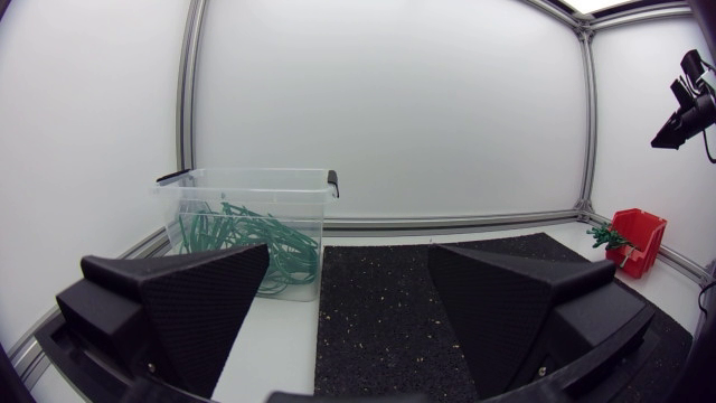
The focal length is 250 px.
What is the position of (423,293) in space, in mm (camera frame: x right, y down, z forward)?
(116, 170, 350)

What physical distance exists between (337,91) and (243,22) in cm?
32.5

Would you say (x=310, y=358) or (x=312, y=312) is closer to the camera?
(x=310, y=358)

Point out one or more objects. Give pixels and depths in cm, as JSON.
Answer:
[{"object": "bin", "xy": [224, 188], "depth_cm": 28.9}]

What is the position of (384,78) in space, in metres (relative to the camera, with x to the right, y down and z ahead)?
(0.091, -0.256, 0.586)

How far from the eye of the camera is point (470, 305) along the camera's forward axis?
0.068 meters

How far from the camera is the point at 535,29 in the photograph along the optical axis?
0.561 meters

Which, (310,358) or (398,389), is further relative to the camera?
(310,358)

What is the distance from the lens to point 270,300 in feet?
1.118

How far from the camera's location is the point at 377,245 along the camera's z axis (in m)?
0.560

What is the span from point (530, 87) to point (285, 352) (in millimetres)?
890

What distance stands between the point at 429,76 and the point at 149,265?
0.668m

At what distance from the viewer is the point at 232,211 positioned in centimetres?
30.2

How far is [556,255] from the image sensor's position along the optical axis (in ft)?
1.370

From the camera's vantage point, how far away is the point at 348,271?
42.1 cm

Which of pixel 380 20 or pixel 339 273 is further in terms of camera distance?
pixel 380 20

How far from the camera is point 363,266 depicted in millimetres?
436

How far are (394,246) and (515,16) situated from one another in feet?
2.647
